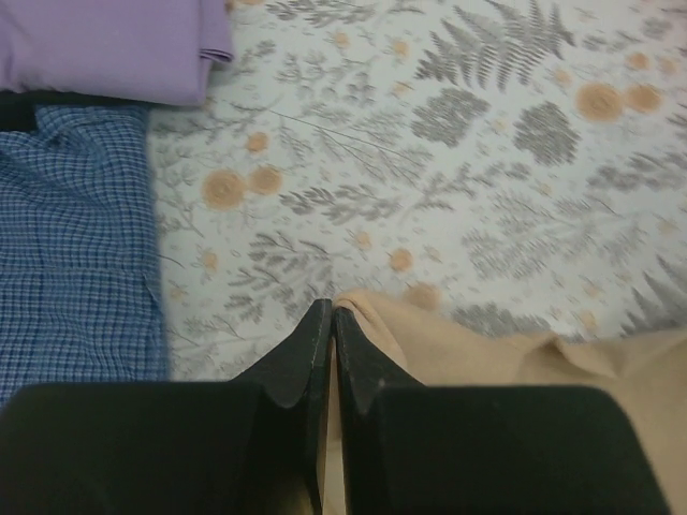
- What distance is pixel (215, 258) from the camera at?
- Roughly 37.8 cm.
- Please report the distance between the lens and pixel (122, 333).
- Roughly 33.6 cm.
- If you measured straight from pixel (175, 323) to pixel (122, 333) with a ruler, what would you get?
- Roughly 4.5 cm.
